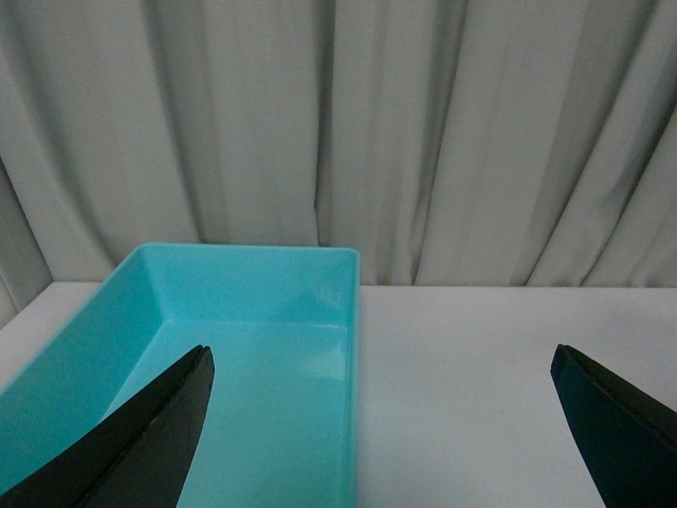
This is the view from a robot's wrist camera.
In the actual world, the turquoise bin at column 159, row 318 is how far from pixel column 662, row 319? [centimetres]
61.0
In the actual world, pixel column 172, row 483 is how far from pixel column 365, row 149? [centimetres]
40.6
In the actual world, pixel column 442, row 423 is how far from pixel column 296, row 315? [centimetres]
19.6
In the actual world, pixel column 661, row 470 is how far from pixel column 266, row 481? [centimetres]
32.0
From this vantage point, how far off is the turquoise bin at column 159, row 318? [centimetres]
48.4
